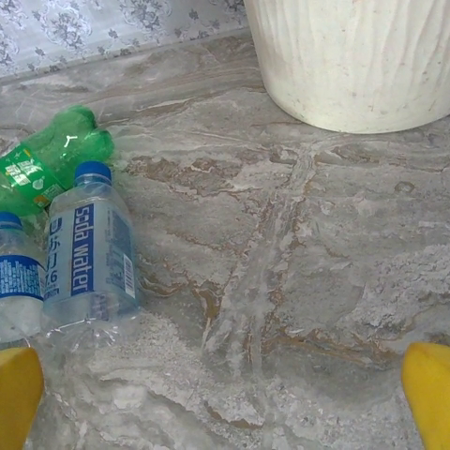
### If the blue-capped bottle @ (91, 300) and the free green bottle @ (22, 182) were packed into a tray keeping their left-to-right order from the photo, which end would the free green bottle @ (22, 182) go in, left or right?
left

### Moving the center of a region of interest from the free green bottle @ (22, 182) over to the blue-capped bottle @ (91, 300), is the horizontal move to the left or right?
right

